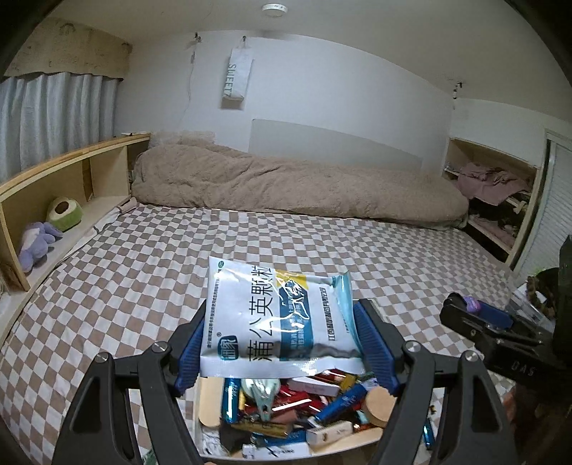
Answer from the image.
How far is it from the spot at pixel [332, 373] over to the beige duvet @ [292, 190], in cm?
Approximately 85.1 centimeters.
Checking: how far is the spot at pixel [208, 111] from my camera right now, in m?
Approximately 0.991 meters.
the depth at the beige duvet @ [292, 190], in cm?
Approximately 98.7 centimeters.
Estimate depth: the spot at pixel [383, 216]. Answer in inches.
Approximately 40.0 inches.
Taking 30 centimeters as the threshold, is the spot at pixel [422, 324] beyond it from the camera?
Yes.
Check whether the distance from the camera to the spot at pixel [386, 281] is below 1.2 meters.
Yes.
